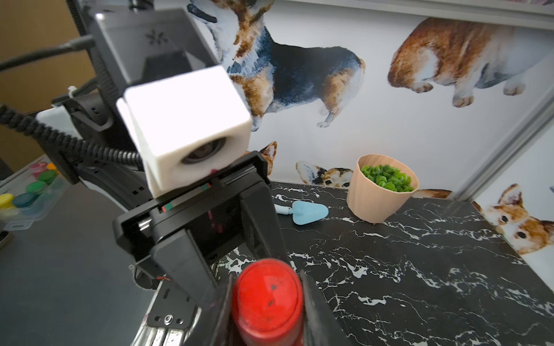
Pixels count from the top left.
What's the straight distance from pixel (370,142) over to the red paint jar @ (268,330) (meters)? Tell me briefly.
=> About 0.560 m, straight-line.
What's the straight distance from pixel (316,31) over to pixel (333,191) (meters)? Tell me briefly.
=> About 0.370 m, straight-line.
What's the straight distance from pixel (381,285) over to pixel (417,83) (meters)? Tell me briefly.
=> About 0.417 m, straight-line.
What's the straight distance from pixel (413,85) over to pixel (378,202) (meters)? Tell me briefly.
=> About 0.263 m, straight-line.
